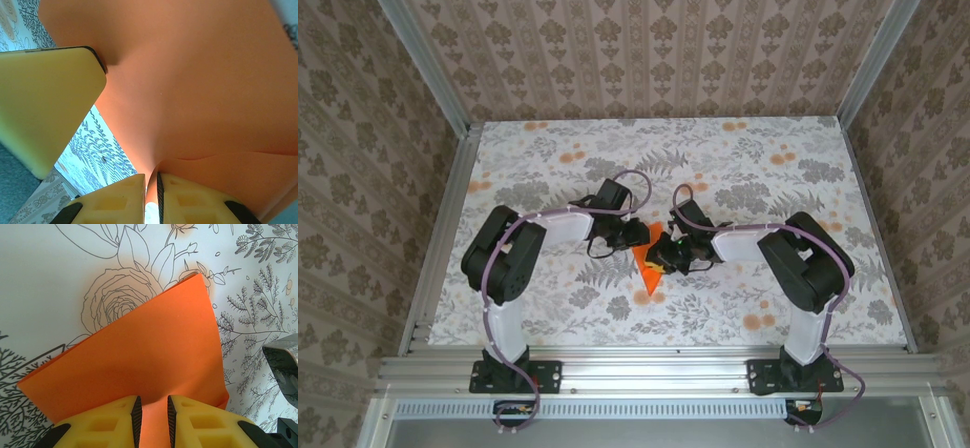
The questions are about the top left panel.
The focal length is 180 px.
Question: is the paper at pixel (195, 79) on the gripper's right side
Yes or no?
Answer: yes

